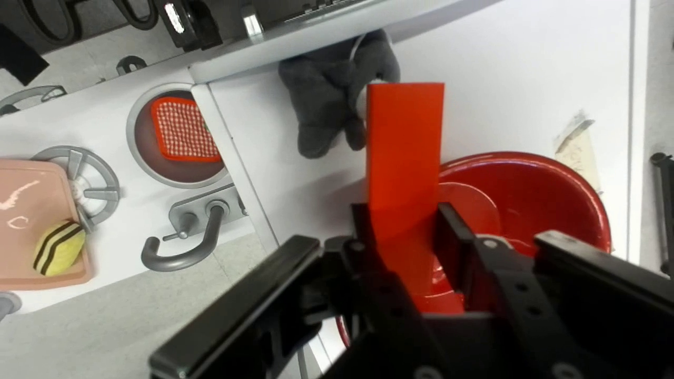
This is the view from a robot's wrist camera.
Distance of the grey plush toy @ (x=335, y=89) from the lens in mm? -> 178
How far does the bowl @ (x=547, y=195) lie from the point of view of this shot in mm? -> 212
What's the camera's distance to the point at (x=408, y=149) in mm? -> 157
